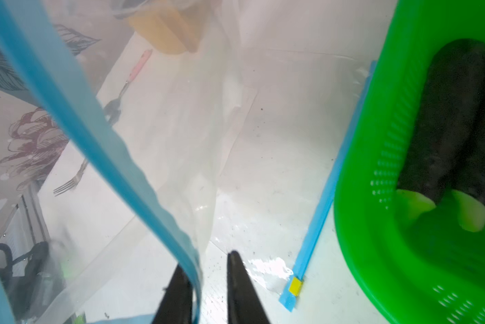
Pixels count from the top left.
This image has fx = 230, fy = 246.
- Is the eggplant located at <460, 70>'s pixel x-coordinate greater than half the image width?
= yes
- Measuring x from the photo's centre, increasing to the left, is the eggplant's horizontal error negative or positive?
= negative
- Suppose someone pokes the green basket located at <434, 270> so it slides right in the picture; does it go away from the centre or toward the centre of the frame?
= away from the centre
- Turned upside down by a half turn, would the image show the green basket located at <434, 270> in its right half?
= no
